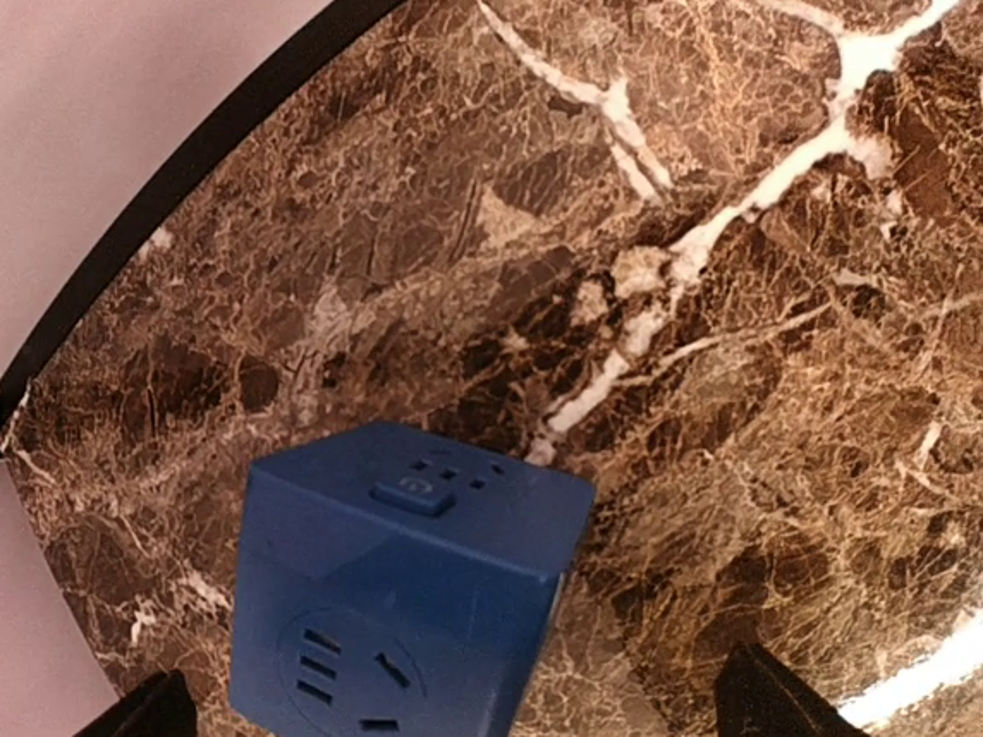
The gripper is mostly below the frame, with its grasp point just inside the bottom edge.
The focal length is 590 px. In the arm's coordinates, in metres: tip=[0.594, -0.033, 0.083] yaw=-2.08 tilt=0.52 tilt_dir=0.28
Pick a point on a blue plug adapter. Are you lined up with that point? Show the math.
Blue plug adapter: at (404, 554)
Spot straight below the gripper: (436, 709)
Offset right in the image ≈ -0.005 m
Offset up in the image ≈ 0.029 m
Image right, in the arm's axes = (cos(yaw), sin(yaw)) = (cos(-2.08), sin(-2.08)) = (-0.487, -0.873)
Image up, in the arm's axes = (-sin(yaw), cos(yaw)) = (0.873, -0.487)
Move = offset right · image right + offset up · image up = -0.005 · (-0.487, -0.873) + 0.029 · (0.873, -0.487) = (0.028, -0.010) m
Target = tip + move = (0.594, -0.033) + (0.028, -0.010) = (0.622, -0.043) m
Length of the move = √(0.028² + (-0.010)²) = 0.030 m
Lined up (within 0.02 m)? 0.030 ≥ 0.02, so no
